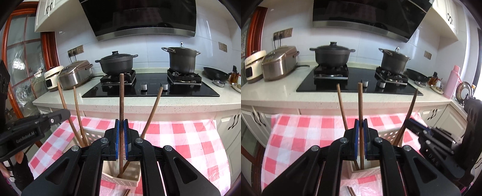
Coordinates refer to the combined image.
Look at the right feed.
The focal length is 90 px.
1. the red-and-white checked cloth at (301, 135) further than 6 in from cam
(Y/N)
Y
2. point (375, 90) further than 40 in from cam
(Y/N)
N
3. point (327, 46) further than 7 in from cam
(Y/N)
Y
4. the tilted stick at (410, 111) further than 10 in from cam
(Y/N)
N
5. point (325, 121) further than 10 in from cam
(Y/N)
Y
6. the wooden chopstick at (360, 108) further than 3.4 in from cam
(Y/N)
Y
